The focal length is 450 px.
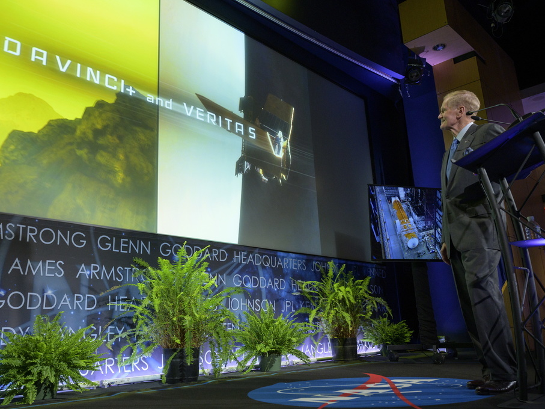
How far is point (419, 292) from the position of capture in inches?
182

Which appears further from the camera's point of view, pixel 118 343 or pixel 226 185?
pixel 226 185

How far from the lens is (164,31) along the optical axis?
3.95 metres

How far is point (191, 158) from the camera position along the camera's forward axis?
385cm

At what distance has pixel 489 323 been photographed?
1.94m

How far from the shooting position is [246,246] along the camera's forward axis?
13.3 feet

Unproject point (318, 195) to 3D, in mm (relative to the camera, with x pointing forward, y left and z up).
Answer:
(5153, -526, 99)

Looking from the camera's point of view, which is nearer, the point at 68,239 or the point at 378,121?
the point at 68,239

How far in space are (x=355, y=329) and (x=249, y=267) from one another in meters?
1.25

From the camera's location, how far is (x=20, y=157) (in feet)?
9.27

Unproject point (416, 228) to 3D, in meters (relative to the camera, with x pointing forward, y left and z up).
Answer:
(4.72, -1.51, -0.25)

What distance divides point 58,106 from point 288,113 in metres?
2.54

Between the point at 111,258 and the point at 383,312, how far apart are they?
3.57 metres

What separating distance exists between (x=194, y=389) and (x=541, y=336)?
68.4 inches

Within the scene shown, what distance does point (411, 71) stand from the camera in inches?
231

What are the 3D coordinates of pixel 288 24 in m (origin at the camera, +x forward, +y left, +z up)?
(5.01, -0.18, 1.98)

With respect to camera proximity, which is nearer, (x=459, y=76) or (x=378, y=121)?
(x=459, y=76)

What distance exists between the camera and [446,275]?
581cm

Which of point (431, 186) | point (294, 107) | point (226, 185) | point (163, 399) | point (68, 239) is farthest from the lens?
point (431, 186)

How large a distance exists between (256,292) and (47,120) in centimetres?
215

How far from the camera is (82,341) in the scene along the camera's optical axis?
244 cm

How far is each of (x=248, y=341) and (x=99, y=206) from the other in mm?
1476

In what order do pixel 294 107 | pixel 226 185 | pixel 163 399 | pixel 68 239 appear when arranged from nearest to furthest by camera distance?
pixel 163 399 < pixel 68 239 < pixel 226 185 < pixel 294 107
